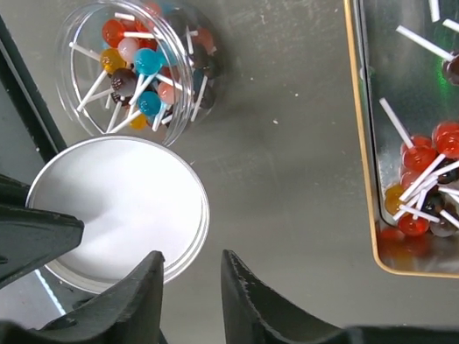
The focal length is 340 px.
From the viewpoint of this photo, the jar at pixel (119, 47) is 0.19 m away.
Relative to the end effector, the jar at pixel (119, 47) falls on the left.
